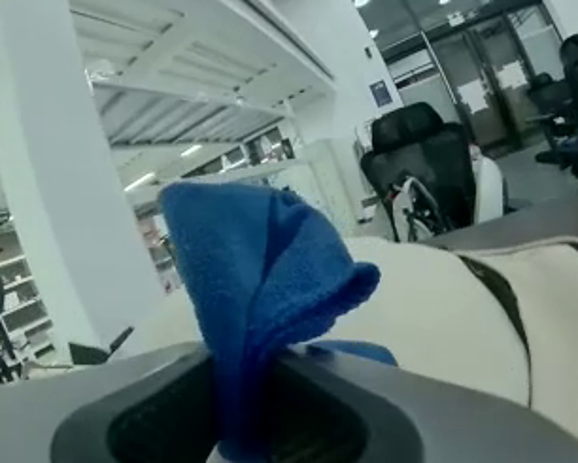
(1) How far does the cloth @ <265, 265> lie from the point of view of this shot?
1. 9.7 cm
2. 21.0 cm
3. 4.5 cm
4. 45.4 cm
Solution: 1. 9.7 cm
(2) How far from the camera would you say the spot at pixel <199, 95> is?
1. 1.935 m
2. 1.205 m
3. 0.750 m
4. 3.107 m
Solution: 2. 1.205 m
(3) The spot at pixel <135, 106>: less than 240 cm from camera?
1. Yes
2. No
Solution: 1. Yes
